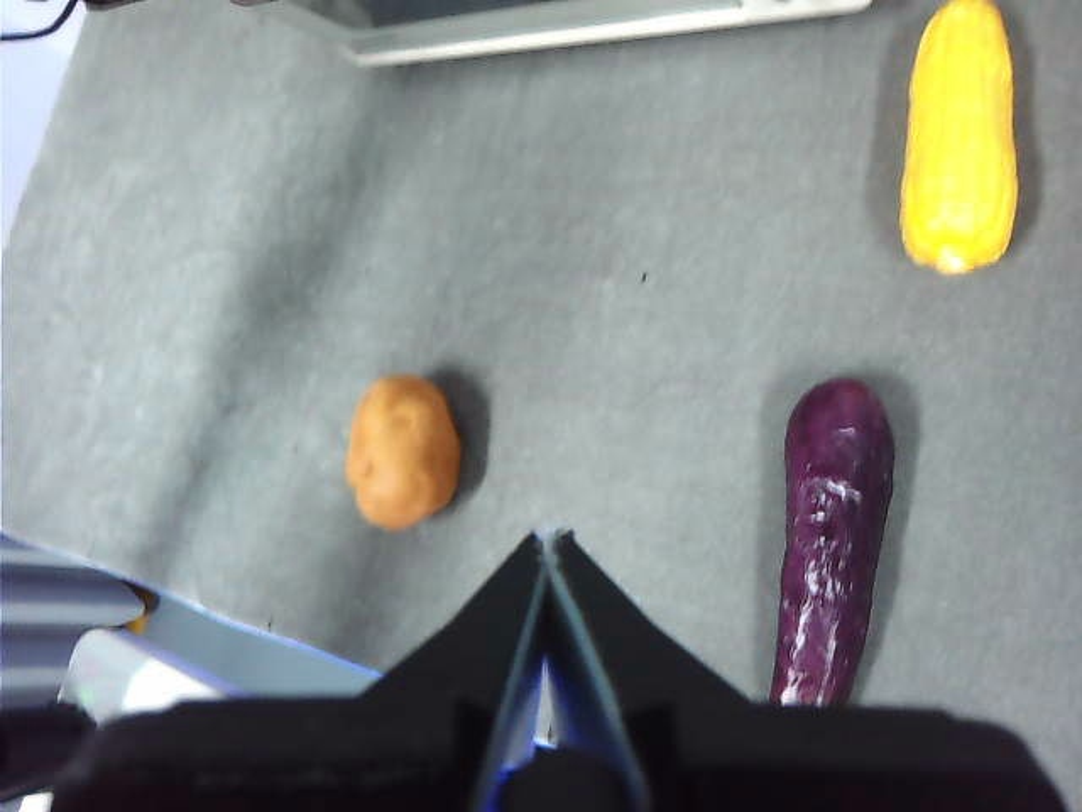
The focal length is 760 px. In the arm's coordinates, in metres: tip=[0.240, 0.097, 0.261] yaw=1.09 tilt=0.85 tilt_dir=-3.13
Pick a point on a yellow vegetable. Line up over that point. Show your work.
Yellow vegetable: at (959, 185)
Going straight down, the gripper lands at: (800, 630)
Gap right in the picture ≈ 0.087 m
Gap up in the picture ≈ 0.176 m
Picture right, in the arm's axes = (cos(yaw), sin(yaw)) = (cos(1.09), sin(1.09)) = (0.462, 0.887)
Picture up, in the arm's axes = (-sin(yaw), cos(yaw)) = (-0.887, 0.462)
Move = gap right * picture right + gap up * picture up = 0.087 * (0.462, 0.887) + 0.176 * (-0.887, 0.462) = (-0.116, 0.158) m
Target = tip + move = (0.240, 0.097) + (-0.116, 0.158) = (0.124, 0.255) m
Length of the move = sqrt((-0.116)^2 + 0.158^2) = 0.196 m
Lined up before moving (within 0.02 m)? 0.196 >= 0.02, so no
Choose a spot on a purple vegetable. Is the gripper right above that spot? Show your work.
Purple vegetable: at (839, 444)
Going straight down, the gripper lands at: (800, 630)
Gap right in the picture ≈ 0.026 m
Gap up in the picture ≈ 0.072 m
Picture right, in the arm's axes = (cos(yaw), sin(yaw)) = (cos(1.09), sin(1.09)) = (0.462, 0.887)
Picture up, in the arm's axes = (-sin(yaw), cos(yaw)) = (-0.887, 0.462)
Move = gap right * picture right + gap up * picture up = 0.026 * (0.462, 0.887) + 0.072 * (-0.887, 0.462) = (-0.052, 0.056) m
Target = tip + move = (0.240, 0.097) + (-0.052, 0.056) = (0.188, 0.153) m
Length of the move = sqrt((-0.052)^2 + 0.056^2) = 0.076 m
Lined up (within 0.02 m)? 0.076 >= 0.02, so no
